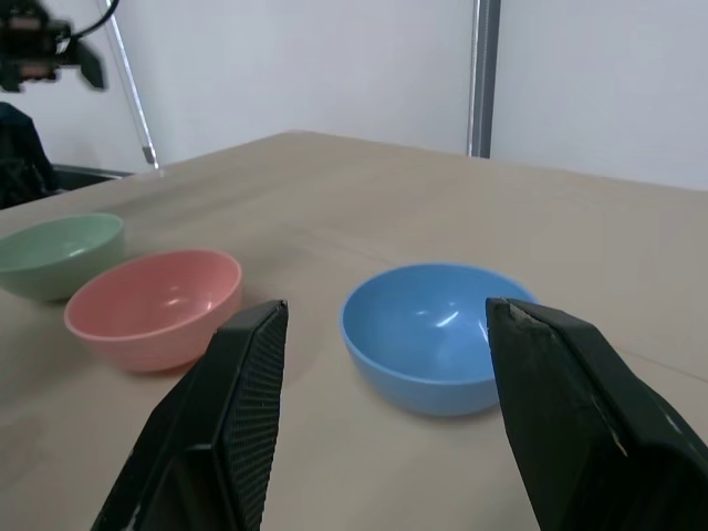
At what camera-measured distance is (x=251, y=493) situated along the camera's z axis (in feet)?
0.229

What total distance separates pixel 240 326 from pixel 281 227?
0.477 meters

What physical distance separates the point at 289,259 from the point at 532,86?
0.662m

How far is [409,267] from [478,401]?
120mm

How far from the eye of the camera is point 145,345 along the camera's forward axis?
283 mm

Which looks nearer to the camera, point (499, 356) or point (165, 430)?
point (165, 430)

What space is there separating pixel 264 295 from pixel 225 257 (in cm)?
6.0

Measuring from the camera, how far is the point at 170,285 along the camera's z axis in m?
0.381

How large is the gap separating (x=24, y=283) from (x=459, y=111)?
82.4 cm

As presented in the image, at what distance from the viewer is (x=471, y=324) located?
1.050 ft

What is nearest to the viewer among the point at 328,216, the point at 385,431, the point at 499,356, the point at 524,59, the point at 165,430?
the point at 165,430

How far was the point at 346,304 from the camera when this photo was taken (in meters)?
0.288

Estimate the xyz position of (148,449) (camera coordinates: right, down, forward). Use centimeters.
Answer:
(-2.7, 2.5, 6.0)

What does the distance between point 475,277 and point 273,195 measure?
0.414 meters

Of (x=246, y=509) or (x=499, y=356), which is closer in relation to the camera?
(x=246, y=509)

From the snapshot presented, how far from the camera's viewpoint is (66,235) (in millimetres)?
484

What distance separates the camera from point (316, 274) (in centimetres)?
43.6

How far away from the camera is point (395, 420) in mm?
269

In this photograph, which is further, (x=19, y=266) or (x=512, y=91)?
(x=512, y=91)

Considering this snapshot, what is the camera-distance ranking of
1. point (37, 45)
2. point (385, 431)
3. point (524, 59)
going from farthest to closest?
point (524, 59) → point (37, 45) → point (385, 431)

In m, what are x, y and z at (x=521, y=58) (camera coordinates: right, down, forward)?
(0.341, -0.403, 0.841)

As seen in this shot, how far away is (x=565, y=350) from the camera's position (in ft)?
0.230

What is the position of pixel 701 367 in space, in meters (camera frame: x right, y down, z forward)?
(0.241, 0.070, 0.293)
